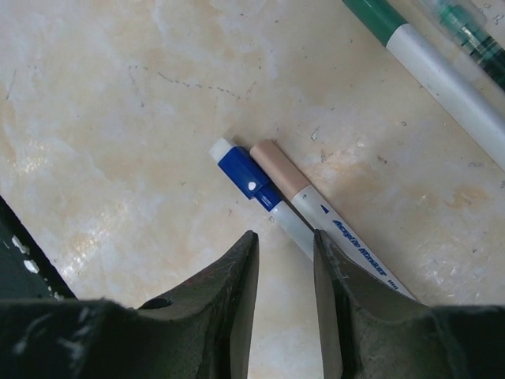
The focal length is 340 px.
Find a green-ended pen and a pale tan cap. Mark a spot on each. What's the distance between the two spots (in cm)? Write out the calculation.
Green-ended pen: pixel (454, 23), depth ≈ 13.6 cm
Pale tan cap: pixel (274, 163), depth ≈ 15.9 cm
Difference in the image plane ≈ 9.2 cm
Depth difference = 15.9 − 13.6 = 2.3 cm
Straight-line distance = √(difference in the image plane² + depth difference²) = √(9.2² + 2.3²) = 9.5 cm
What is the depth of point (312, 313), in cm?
17.0
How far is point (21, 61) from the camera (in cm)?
20.4
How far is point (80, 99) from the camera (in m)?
0.195
